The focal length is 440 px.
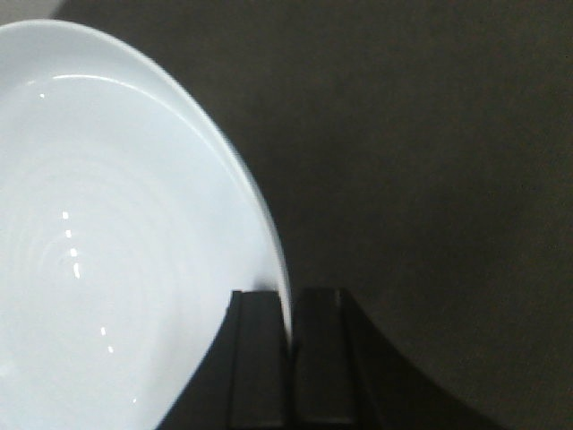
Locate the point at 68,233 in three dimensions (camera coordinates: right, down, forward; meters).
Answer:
(-0.078, 0.012, 0.161)

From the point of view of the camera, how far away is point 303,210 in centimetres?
33.7

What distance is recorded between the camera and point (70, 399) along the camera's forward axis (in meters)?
0.162

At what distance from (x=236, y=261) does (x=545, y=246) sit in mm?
238

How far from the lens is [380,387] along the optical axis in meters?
0.074

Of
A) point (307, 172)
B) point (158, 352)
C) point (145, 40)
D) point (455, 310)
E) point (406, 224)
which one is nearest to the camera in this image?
point (158, 352)

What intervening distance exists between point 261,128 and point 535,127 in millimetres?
207

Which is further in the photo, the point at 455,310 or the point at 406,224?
the point at 406,224

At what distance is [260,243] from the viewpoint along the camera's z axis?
127mm

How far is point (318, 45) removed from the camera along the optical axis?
0.394m

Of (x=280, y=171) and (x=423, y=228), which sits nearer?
(x=423, y=228)

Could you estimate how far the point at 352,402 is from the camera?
77 millimetres

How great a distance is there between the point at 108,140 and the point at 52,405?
0.329 ft

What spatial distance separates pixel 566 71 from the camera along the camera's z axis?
32.5 centimetres

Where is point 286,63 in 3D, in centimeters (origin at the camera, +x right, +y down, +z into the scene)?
(0.0, -12.3, 39.6)

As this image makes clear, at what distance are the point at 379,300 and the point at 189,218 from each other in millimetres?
192

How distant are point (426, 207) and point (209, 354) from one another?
256 mm

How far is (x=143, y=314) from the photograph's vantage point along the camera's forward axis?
0.500ft

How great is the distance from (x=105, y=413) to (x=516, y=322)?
0.777 feet

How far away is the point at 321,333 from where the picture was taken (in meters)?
0.093

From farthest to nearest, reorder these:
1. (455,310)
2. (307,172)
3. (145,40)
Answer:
(145,40), (307,172), (455,310)

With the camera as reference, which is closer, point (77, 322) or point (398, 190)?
point (77, 322)

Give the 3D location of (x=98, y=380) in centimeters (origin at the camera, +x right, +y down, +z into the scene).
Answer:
(-6.6, 6.4, 15.8)
